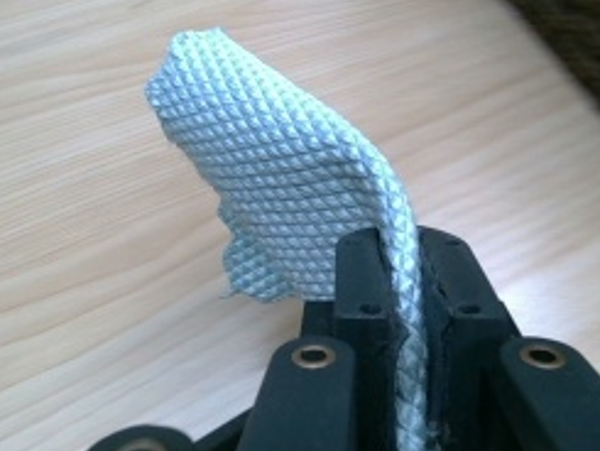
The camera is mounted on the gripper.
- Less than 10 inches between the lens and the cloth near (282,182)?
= Yes.
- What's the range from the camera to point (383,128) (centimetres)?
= 21.4
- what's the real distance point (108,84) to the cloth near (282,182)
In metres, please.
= 0.157
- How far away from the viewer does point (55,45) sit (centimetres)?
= 25.7
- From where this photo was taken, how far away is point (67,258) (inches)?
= 7.6
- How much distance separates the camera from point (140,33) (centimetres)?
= 25.7
